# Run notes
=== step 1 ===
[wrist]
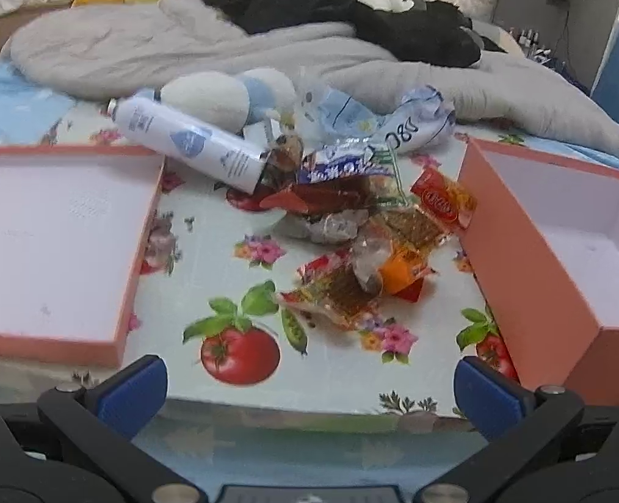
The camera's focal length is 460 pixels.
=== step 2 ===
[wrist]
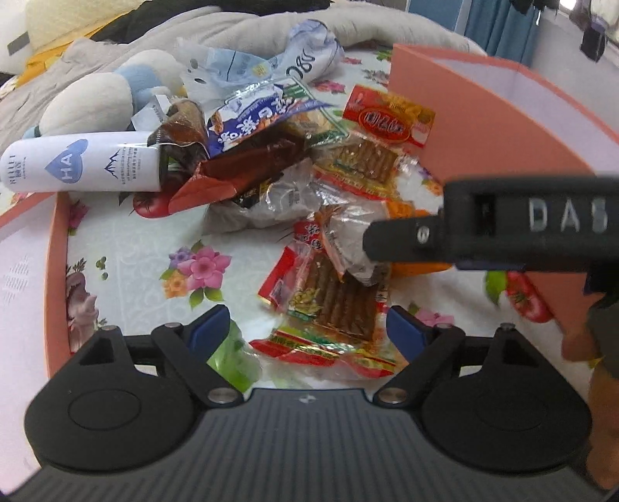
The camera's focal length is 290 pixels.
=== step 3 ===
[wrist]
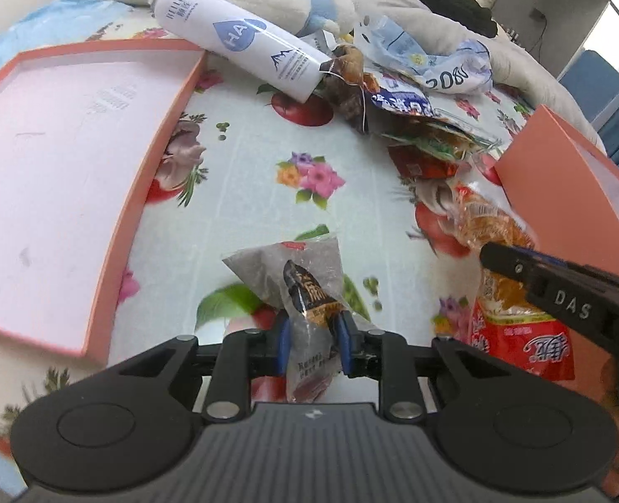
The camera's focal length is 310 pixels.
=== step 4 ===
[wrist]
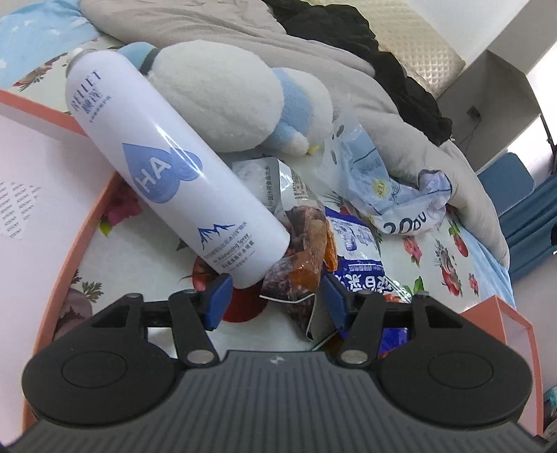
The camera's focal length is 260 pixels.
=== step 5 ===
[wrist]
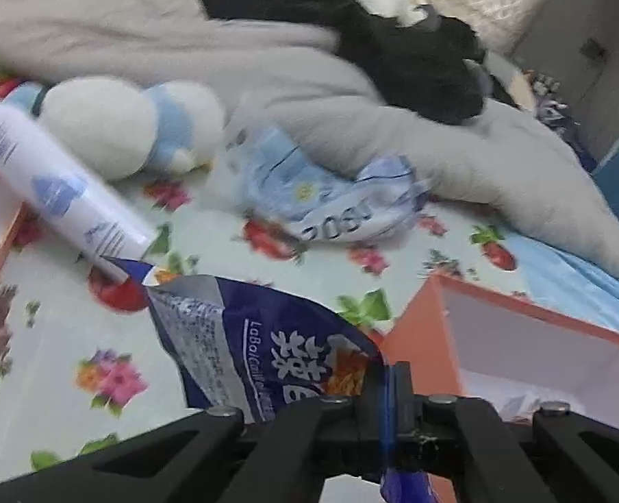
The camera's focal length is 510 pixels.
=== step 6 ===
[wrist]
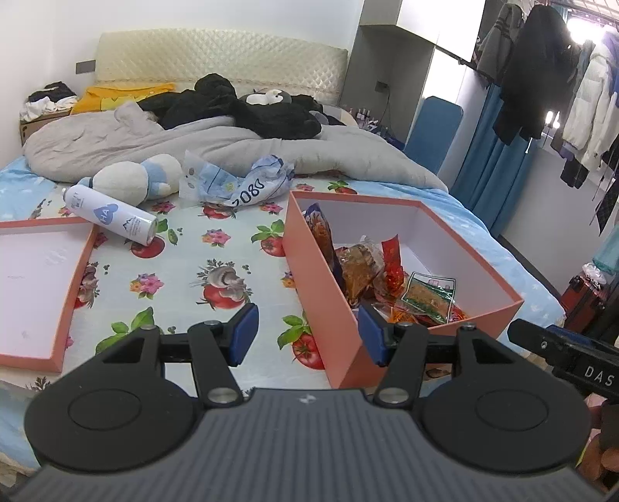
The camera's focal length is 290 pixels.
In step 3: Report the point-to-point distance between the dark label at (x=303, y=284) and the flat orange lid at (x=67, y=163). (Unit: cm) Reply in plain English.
22.5 cm or so.
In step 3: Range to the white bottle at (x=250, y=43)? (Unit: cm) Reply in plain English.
It's about 24.5 cm away.
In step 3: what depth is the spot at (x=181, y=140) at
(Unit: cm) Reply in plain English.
Somewhere near 24.0 cm.
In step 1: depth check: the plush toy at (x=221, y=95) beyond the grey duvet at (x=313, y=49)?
No
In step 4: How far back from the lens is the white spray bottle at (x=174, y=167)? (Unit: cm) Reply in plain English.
Around 14.4 cm.
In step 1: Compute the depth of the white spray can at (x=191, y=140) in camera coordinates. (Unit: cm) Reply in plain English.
Its depth is about 53.5 cm.
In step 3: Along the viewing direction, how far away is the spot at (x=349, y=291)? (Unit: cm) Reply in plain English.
20.7 cm.
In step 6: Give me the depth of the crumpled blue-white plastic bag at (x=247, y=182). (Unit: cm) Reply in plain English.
63.7 cm or so.
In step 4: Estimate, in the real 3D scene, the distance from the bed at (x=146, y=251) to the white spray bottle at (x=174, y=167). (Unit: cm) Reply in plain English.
roughly 7.5 cm
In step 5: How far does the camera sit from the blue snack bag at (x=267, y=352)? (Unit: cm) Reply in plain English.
The depth is 16.3 cm.
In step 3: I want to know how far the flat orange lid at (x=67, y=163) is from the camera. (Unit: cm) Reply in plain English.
It's roughly 19.5 cm from the lens.
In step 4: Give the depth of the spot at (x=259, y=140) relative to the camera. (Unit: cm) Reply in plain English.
I'd estimate 23.1 cm.
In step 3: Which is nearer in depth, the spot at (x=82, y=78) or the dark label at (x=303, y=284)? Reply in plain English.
the dark label at (x=303, y=284)
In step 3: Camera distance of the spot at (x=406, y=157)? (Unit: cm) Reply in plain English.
30.1 cm from the camera.
